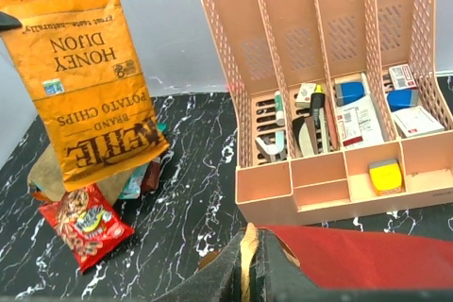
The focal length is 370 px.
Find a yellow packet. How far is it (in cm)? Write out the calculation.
Position in the image: (71, 50)
Endpoints: (27, 86), (133, 46)
Apparent size = sqrt((133 - 27)^2 + (86 - 46)^2) = 113 px
Physical size: about 14.6 cm
Depth = focal length * physical size / apparent size = 370 * 14.6 / 113 = 47.8 cm
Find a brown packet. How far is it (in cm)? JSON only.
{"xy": [43, 180], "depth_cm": 69.2}
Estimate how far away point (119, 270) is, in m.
0.616
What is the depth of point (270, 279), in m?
0.091
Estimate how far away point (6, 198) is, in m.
0.786
